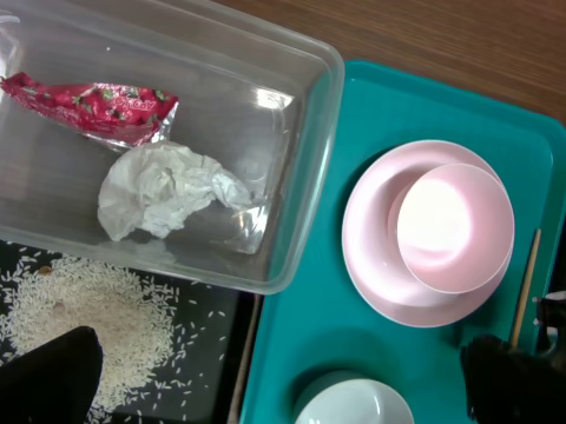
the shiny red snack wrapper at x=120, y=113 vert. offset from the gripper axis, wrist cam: Up: 0.5 centimetres.
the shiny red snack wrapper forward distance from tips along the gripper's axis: 25.8 centimetres.
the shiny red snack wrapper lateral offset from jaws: Left: 14.1 centimetres.
